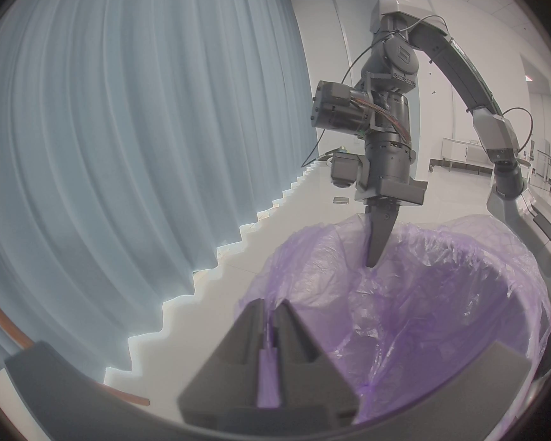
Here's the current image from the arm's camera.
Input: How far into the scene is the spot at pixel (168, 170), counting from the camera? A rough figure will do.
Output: 49 cm
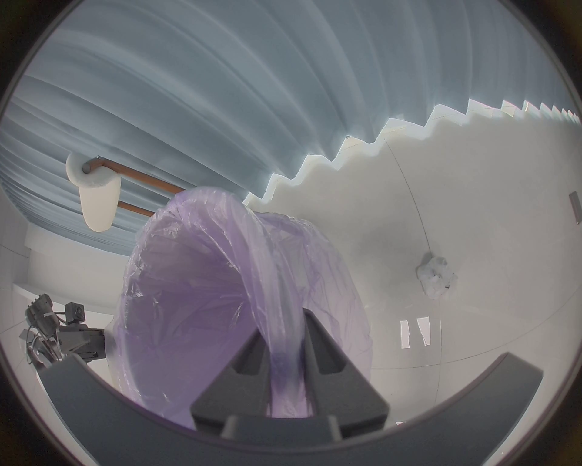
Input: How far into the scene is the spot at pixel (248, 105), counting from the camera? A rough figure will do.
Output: 42 cm
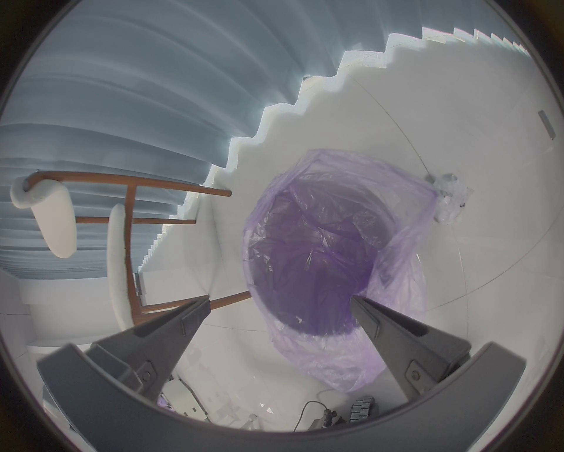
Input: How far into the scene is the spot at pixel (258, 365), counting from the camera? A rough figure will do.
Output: 54 cm
